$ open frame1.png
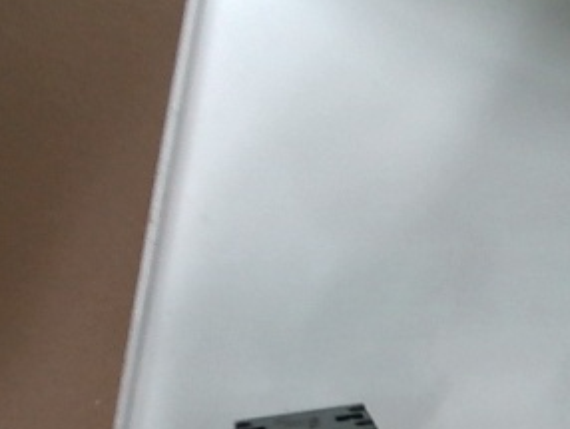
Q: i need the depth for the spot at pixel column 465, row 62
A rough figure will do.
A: 20 centimetres.
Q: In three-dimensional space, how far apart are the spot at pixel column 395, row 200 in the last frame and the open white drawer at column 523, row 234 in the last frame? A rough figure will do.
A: 4 centimetres.
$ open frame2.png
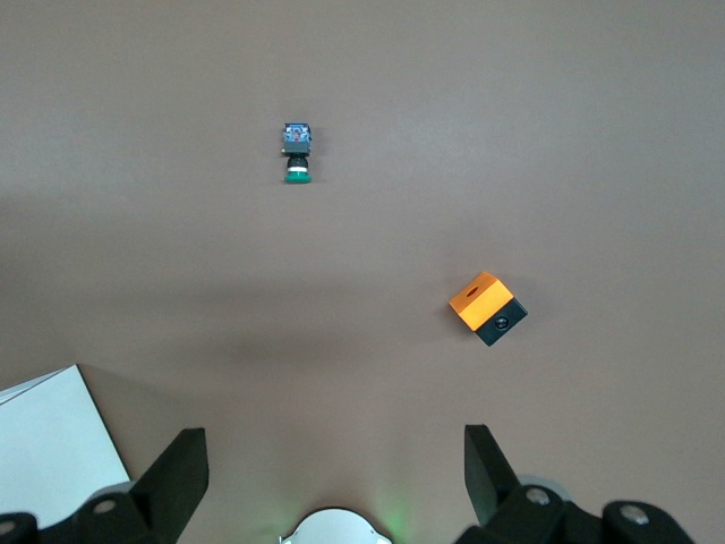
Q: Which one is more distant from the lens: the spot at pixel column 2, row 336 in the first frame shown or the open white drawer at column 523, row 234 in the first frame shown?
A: The spot at pixel column 2, row 336 in the first frame shown.
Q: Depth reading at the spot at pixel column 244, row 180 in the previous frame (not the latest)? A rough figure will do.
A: 21 centimetres.
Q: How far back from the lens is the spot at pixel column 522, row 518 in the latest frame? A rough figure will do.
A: 10 centimetres.
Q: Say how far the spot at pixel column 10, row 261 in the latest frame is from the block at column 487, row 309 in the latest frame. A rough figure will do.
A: 71 centimetres.
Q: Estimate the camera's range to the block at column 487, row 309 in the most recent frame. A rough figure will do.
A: 59 centimetres.
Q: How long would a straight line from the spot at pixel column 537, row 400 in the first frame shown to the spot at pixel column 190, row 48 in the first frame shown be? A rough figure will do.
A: 14 centimetres.
